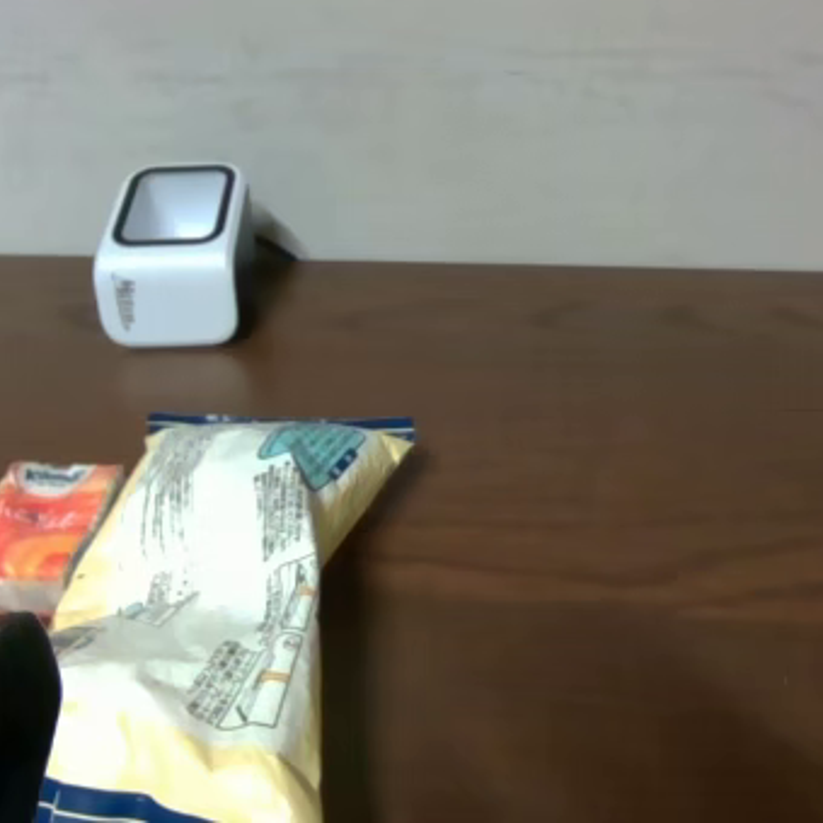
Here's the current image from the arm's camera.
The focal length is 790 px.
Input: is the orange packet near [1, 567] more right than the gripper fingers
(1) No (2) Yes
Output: 1
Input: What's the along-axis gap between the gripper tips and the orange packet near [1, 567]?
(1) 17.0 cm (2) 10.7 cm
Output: 1
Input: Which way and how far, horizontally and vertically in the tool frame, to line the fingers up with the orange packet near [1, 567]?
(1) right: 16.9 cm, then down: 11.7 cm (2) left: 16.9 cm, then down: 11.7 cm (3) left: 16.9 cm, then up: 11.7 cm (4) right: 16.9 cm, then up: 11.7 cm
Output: 2
